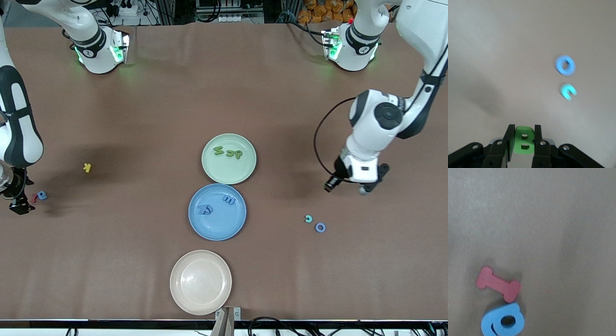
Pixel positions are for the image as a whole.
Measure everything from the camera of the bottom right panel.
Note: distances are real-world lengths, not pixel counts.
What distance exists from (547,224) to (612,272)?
62mm

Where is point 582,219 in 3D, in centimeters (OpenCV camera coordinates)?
(3.8, -2.4, 21.6)

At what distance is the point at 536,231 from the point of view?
0.21 metres

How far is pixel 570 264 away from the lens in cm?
21.6

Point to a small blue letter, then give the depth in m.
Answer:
(503, 323), 0.209 m

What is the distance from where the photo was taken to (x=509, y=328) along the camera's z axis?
0.20 m

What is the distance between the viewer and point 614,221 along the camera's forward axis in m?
0.22

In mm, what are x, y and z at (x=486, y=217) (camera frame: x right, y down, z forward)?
(-35, -27, 205)

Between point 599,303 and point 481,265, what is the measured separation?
0.10 meters

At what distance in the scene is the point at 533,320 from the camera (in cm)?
21.3

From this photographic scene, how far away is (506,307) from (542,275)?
37 millimetres

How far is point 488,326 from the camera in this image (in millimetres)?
201

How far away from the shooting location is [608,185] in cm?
21.8

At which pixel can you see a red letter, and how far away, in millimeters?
[497,283], 201 millimeters

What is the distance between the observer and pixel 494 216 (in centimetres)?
20.6

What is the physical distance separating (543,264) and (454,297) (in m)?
0.07
